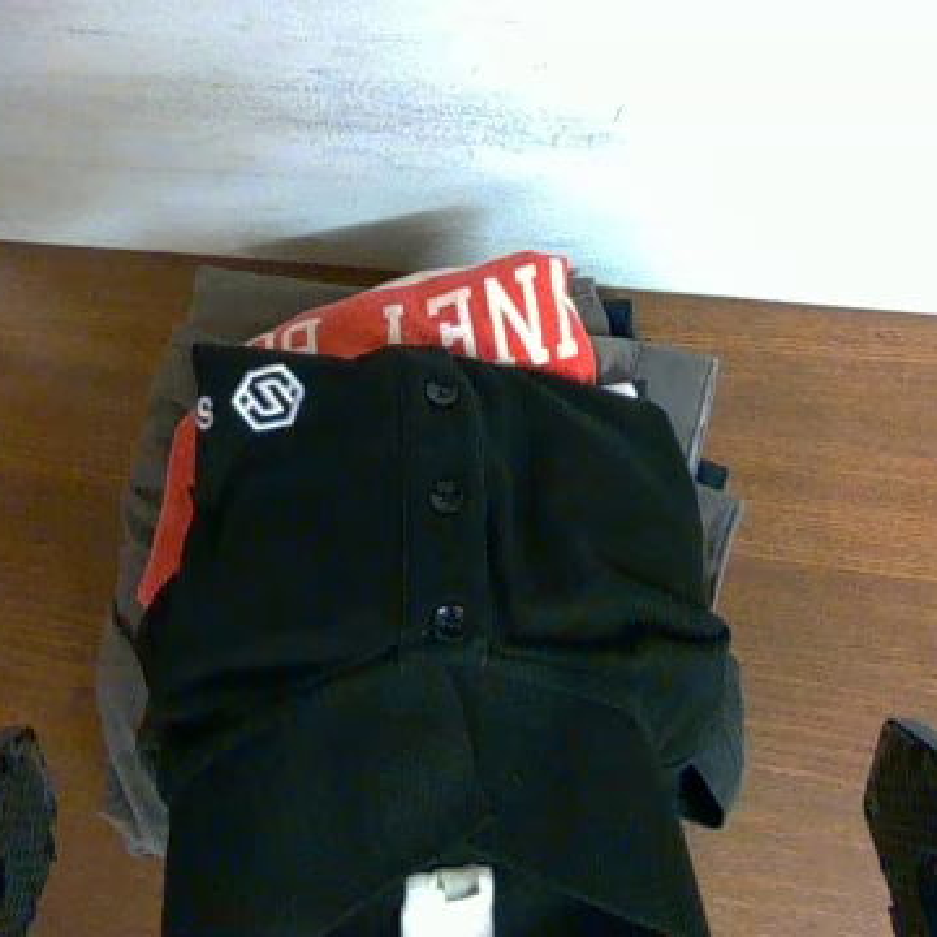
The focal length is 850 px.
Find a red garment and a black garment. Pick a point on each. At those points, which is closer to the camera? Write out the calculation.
Red garment: pixel (495, 313), depth ≈ 34.5 cm
Black garment: pixel (438, 641), depth ≈ 26.7 cm
Depths: 26.7 < 34.5
Closer: black garment
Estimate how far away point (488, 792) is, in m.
0.259
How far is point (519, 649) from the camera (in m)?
0.275
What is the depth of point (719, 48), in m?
0.312
